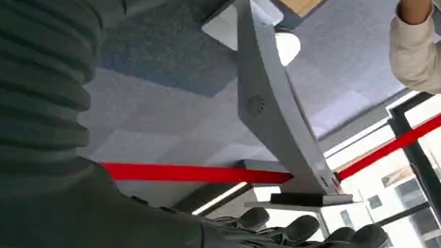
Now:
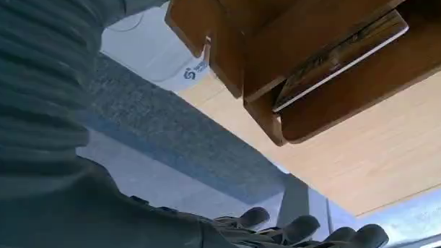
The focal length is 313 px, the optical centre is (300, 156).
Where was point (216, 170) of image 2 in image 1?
[162, 63]
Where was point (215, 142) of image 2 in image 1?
[149, 28]
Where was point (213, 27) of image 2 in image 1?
out of view
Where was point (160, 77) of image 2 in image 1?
out of view
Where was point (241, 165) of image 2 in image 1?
[187, 52]
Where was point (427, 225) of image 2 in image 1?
[389, 83]
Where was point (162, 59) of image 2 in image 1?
out of view
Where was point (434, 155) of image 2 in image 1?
out of view
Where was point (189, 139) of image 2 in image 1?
[118, 29]
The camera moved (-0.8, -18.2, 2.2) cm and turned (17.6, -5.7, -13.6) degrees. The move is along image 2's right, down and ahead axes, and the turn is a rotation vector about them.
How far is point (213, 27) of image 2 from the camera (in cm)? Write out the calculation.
Match in image 1: out of view, so can't triangulate
Estimated depth ~ 16.6 cm
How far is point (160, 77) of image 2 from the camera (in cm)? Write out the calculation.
Match in image 1: out of view, so can't triangulate
Estimated depth ~ 25.2 cm
